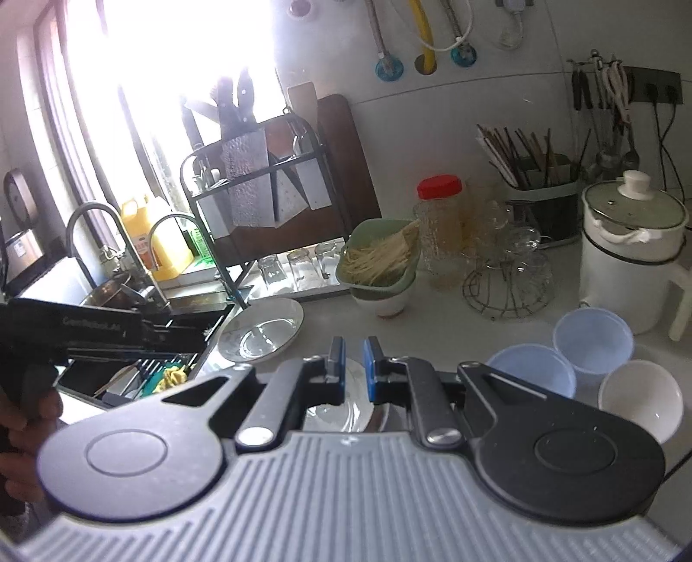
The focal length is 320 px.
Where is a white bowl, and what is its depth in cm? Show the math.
Position in the image: (371, 301)
Opposite edges: (358, 305), (410, 296)
Size in the image = sqrt((410 - 358)^2 + (305 - 296)^2) = 53 px
Real size ≈ 8.7 cm
Distance from the camera = focal length * real size / size in the image = 320 * 8.7 / 53 = 52.5 cm
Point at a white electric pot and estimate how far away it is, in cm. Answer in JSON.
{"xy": [626, 274], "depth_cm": 29.7}
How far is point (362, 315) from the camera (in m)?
0.589
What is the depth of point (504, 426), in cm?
5.5
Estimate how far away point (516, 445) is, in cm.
4.8
